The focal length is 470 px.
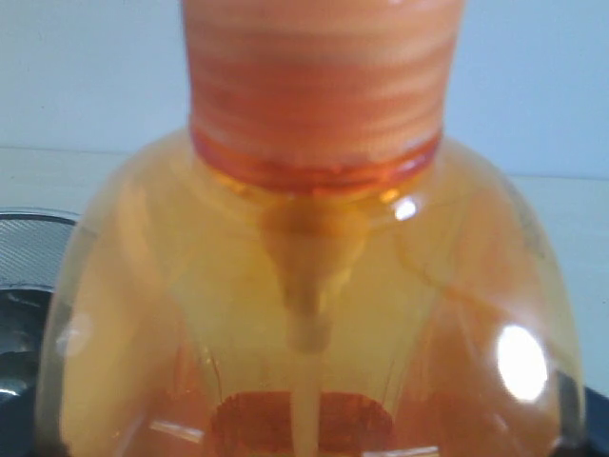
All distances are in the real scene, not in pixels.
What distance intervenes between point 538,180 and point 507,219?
83 millimetres

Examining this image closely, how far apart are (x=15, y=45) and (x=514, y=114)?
43.8 centimetres

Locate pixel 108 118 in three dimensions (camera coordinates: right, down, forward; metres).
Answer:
(-0.183, -0.084, 0.443)

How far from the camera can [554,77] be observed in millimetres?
390

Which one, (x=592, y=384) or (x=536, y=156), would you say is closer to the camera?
(x=592, y=384)

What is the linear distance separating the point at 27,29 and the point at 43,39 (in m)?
0.01

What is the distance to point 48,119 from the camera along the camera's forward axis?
452mm

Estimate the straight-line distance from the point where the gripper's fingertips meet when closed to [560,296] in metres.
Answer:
0.28

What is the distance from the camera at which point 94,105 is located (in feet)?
1.43

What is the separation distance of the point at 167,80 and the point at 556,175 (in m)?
0.37

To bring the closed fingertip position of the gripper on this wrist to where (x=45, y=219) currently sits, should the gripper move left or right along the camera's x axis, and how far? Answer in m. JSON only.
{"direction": "left", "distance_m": 0.144}

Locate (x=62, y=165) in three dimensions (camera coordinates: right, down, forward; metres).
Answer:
(-0.230, -0.041, 0.452)

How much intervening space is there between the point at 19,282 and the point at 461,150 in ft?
1.21

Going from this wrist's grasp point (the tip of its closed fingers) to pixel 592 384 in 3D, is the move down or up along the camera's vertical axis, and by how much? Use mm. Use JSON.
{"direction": "down", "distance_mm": 73}

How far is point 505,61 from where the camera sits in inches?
15.10

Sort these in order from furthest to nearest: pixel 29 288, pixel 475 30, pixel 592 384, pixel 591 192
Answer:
pixel 591 192
pixel 475 30
pixel 592 384
pixel 29 288

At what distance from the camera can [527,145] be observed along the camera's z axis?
0.43 meters

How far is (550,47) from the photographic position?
1.224 feet

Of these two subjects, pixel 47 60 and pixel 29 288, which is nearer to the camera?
pixel 29 288

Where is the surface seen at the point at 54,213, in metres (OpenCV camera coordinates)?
(-0.140, 0.003, 0.266)

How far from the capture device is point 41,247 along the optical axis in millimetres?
264

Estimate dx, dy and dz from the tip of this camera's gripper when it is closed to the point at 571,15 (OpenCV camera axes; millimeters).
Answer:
(202, -177, 236)

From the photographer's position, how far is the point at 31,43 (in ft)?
1.33

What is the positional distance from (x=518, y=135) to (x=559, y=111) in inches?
1.48

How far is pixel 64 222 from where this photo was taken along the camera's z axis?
26.4 cm

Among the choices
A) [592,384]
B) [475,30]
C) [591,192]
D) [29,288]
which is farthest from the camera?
[591,192]

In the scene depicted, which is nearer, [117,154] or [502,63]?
[502,63]
